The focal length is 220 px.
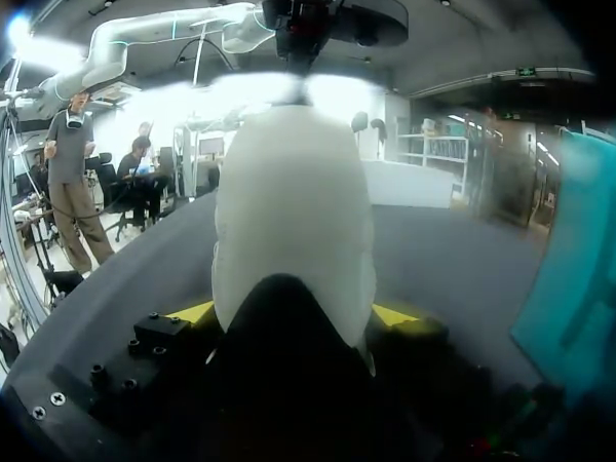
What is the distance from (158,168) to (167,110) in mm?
2640

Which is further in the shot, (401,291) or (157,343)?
(401,291)

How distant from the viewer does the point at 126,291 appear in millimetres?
139

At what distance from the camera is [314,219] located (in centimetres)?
7.5

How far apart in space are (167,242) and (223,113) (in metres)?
1.756

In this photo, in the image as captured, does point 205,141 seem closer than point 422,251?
No

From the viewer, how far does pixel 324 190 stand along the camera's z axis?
0.243 ft

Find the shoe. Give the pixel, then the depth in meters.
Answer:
[292,185], 0.073 meters

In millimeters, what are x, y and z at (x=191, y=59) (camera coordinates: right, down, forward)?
(-2478, -3781, 3092)

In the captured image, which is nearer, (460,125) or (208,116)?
(208,116)

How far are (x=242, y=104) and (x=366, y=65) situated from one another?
399.2 cm

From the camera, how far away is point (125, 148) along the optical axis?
2.808m

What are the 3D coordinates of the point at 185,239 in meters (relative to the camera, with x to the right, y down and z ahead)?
(-0.161, 0.012, 0.253)

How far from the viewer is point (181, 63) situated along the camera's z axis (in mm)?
3077

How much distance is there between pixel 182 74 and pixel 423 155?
17.635 ft

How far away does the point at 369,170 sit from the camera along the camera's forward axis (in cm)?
44.5

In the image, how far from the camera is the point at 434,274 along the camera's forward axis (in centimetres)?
19.7

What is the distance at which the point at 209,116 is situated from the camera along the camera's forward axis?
61.75 inches
